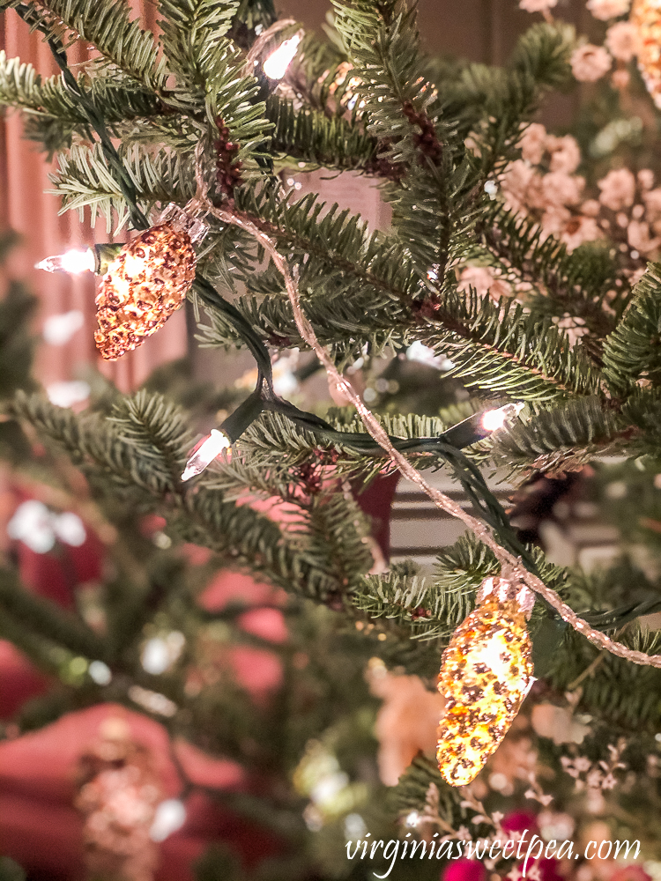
Q: Checking: how far is the gold glitter pinecone ornament seen at 484,678 from my camera right now? Give it in inches. No need to be exact. Return JSON.
A: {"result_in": 10}
Q: Compute the depth of the lit light bulb seen at 70,262 in camera coordinates. Give it in inches. No need to be exact. Return JSON.
A: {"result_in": 10}
Q: Work out which of the surface at 366,160 and the surface at 415,117 is closer to the camera. Return JSON.
A: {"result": "surface at 415,117"}
Q: I want to know how far the lit light bulb seen at 70,262 is from the gold glitter pinecone ornament seen at 484,678. Give it in inches. No need to be exact. Return JSON.
A: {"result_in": 6}
Q: Does the camera see the surface at 33,89 from a shorter distance than the surface at 635,337? Return JSON.
A: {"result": false}
Q: How far apart are the surface at 366,160 and the surface at 33,89 in real space, point to point? Give it in inches. No need to be exact. Return JSON.
A: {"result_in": 5}
